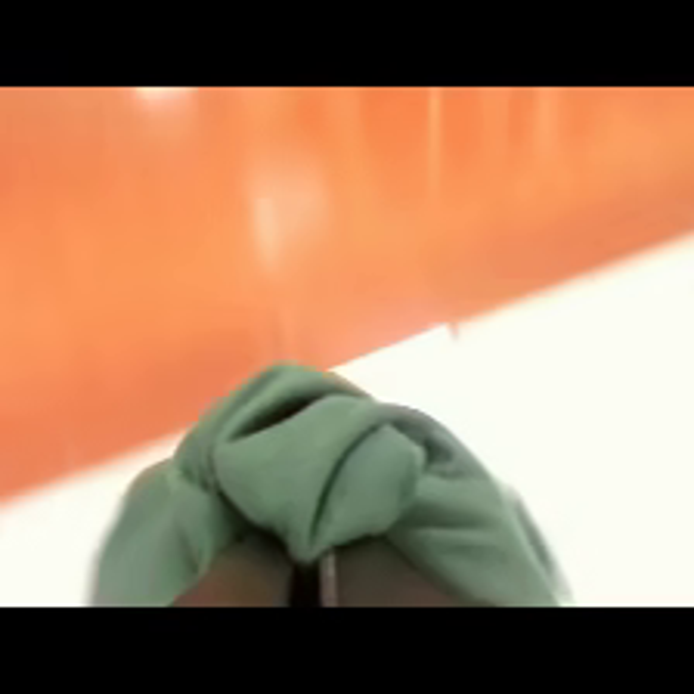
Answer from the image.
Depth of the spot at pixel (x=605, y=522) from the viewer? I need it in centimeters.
42.6 cm.
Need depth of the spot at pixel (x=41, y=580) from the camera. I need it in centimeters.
44.0 cm.
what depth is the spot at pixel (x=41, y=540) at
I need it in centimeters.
45.4 cm.
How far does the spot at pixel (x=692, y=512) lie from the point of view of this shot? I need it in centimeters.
42.6 cm.
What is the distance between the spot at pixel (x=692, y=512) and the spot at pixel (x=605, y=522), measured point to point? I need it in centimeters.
5.1 cm.
